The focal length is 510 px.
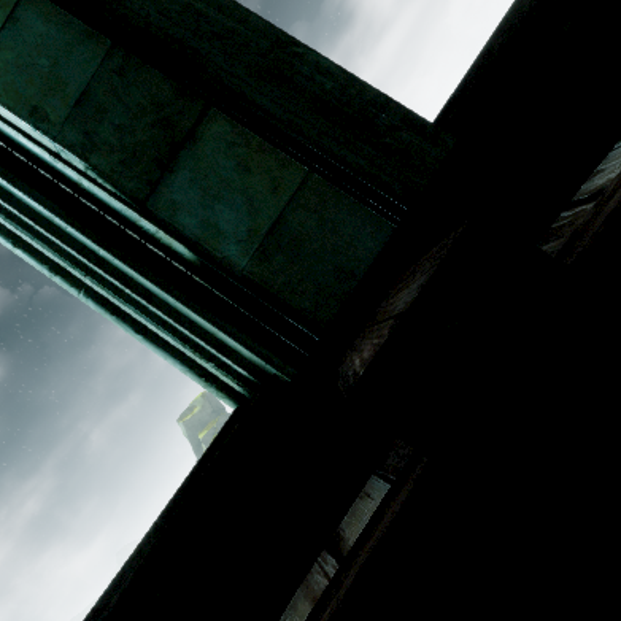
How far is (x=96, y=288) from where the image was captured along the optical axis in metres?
2.12

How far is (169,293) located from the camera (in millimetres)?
2023

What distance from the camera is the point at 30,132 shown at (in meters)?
1.77

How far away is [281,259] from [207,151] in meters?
0.44

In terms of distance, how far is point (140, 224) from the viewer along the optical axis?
1845 mm

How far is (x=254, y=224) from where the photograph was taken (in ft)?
5.55

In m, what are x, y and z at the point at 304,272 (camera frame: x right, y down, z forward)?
(-0.03, -0.12, 1.68)

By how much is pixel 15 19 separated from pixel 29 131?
0.37m

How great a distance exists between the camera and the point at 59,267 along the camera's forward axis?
84.1 inches

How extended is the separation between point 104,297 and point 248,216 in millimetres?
851

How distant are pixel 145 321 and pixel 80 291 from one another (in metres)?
0.33

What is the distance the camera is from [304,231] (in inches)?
66.4

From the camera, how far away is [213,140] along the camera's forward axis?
5.62ft

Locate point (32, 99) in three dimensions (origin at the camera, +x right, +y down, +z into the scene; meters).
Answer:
(-0.97, -0.73, 1.73)

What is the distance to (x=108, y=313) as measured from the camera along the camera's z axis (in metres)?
2.12

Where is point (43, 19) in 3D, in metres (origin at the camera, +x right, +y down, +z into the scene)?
(-0.93, -1.00, 1.75)

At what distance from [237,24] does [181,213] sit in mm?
813

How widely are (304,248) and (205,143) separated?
483 mm
